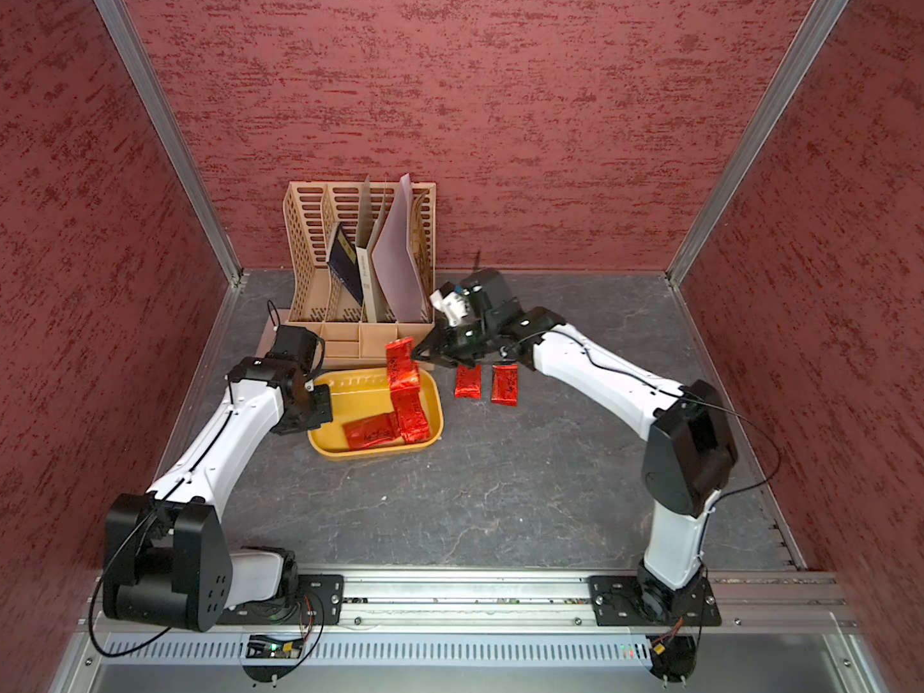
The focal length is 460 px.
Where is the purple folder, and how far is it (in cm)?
(394, 259), 96.7 cm
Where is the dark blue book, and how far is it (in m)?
(343, 259), 1.016 m
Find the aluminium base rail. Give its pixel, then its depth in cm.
(465, 639), 74.4 cm
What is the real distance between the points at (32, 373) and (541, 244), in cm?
104.0
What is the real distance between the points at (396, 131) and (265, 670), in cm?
98.5
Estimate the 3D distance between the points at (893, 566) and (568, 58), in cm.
95.8
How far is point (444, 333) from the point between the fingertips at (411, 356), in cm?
10.5
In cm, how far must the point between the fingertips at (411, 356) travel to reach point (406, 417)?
14.1
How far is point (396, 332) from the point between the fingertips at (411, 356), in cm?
18.1
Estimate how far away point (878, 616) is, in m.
0.705
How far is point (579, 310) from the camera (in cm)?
115.9
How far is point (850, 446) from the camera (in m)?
0.753
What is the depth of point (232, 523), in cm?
83.9
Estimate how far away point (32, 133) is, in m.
0.645
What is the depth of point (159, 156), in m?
0.947
